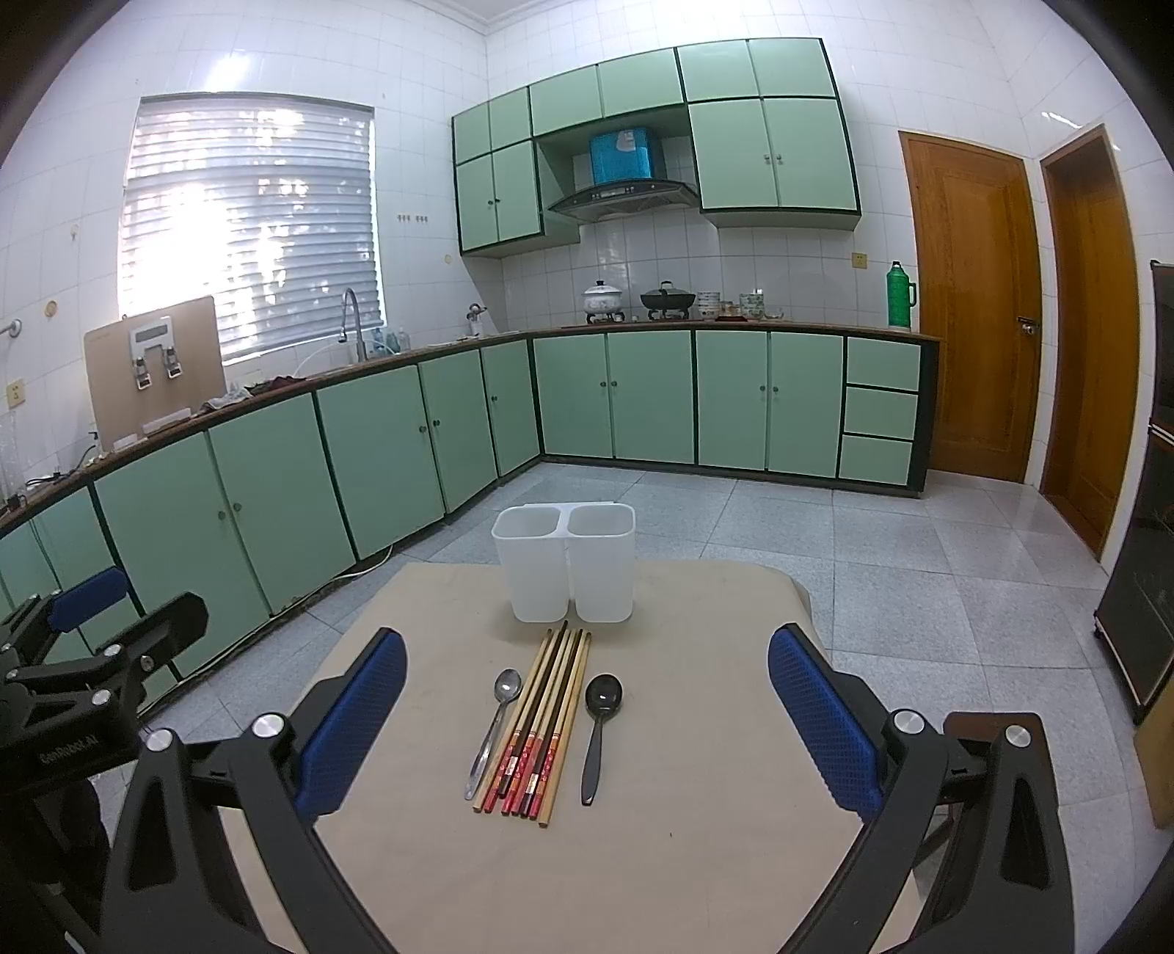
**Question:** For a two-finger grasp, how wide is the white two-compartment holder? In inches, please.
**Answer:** Approximately 5.6 in.

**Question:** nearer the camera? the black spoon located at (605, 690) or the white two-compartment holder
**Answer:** Looks like the black spoon.

